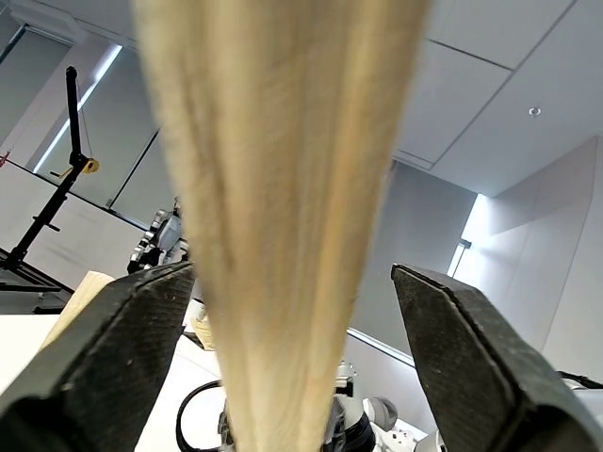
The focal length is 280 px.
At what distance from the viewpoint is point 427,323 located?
0.253ft

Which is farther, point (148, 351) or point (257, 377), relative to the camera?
point (257, 377)

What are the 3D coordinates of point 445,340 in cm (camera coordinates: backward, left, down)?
(-6.8, -3.4, 2.2)

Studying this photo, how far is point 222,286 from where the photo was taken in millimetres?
85

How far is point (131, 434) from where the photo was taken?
6.4 centimetres

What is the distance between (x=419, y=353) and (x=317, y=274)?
37mm

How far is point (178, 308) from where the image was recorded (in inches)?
3.29

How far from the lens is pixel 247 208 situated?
0.075 meters

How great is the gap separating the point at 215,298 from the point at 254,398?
0.138 feet

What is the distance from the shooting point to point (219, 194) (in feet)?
0.241

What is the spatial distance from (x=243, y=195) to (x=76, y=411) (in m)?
0.053

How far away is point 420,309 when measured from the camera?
8.1cm

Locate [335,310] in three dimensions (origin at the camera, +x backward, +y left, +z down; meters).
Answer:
(-0.092, -0.011, 0.020)

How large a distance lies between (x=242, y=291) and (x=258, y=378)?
0.113ft

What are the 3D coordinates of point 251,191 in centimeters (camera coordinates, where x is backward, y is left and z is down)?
(-7.2, 1.3, -1.4)

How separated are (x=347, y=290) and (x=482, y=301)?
0.120 feet

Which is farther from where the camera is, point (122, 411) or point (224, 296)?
point (224, 296)

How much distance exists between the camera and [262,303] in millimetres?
85

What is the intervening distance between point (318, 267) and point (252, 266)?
19mm

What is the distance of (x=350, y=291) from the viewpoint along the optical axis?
91 mm

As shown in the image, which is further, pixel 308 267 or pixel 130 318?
pixel 308 267
